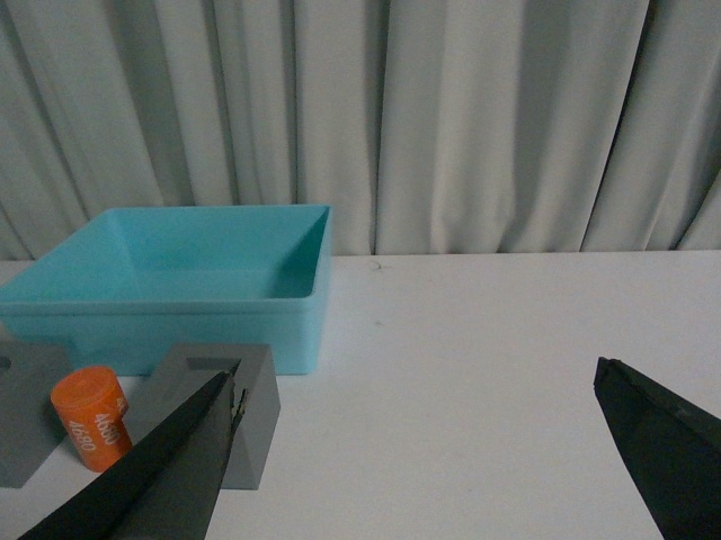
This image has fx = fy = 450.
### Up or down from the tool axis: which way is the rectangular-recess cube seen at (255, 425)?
Move down.

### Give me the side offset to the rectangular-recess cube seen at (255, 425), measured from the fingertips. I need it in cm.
9.3 cm to the left, roughly.

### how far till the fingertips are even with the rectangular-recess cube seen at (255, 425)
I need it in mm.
About 172 mm, forward only.

